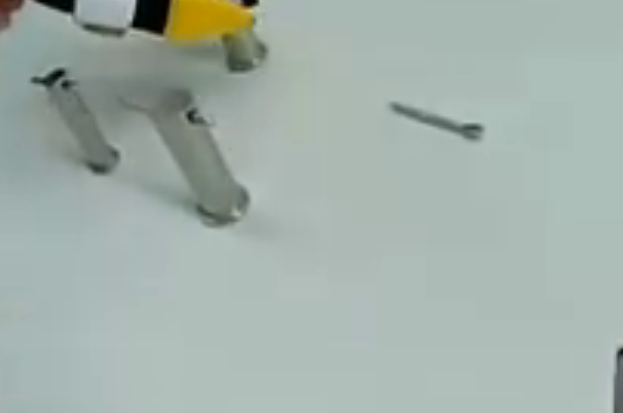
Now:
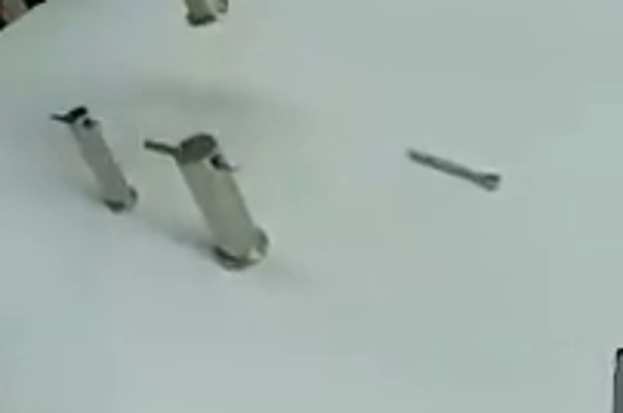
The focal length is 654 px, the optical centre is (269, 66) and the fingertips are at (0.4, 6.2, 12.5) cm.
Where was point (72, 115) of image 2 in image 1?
[50, 77]
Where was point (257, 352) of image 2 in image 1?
[241, 311]
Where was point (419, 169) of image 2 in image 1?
[402, 121]
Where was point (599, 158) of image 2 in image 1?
[586, 108]
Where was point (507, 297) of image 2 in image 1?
[493, 250]
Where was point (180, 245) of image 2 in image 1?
[163, 204]
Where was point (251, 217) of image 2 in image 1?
[231, 174]
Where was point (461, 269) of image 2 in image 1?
[445, 222]
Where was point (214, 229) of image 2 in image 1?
[195, 188]
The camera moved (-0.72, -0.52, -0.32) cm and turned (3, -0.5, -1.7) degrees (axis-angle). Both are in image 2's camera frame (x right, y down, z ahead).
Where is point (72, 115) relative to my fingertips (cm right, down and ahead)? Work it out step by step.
Match in image 1: (50, 77)
Lens distortion: too large to triangulate
Estimated depth ≈ 32.5 cm
Right of the camera ≈ -10.1 cm
Down from the camera ≈ 2.5 cm
Offset = (right, down, depth) - fingertips = (-10.1, 2.5, 32.5) - (0.4, 6.2, 12.5) = (-10.5, -3.7, 20.0) cm
Between the fingers? no
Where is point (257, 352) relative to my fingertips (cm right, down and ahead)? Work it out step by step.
Match in image 1: (241, 311)
Lens distortion: too large to triangulate
Estimated depth ≈ 24.6 cm
Right of the camera ≈ -0.5 cm
Down from the camera ≈ 11.6 cm
Offset = (right, down, depth) - fingertips = (-0.5, 11.6, 24.6) - (0.4, 6.2, 12.5) = (-0.9, 5.4, 12.1) cm
Between the fingers? no
